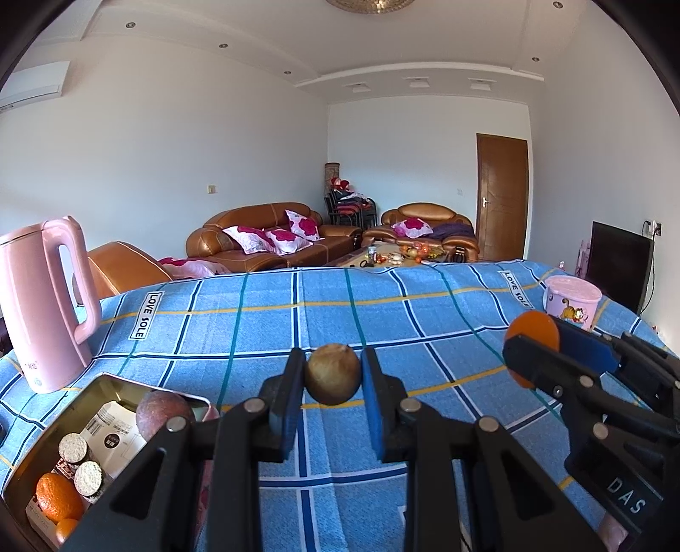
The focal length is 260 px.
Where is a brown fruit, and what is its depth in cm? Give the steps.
Pixel: (334, 368)
Endpoints: (332, 343), (332, 405)
Size in the image = 405 − 343 = 62 px
True size ≈ 2.7 cm
Distance from the camera = focal length × true size ÷ size in the image = 260 × 2.7 ÷ 62 = 11.3 cm
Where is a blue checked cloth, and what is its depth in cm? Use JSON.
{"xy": [435, 325], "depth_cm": 32.7}
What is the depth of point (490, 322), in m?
0.33
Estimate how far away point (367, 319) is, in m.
0.33
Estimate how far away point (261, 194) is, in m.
3.04
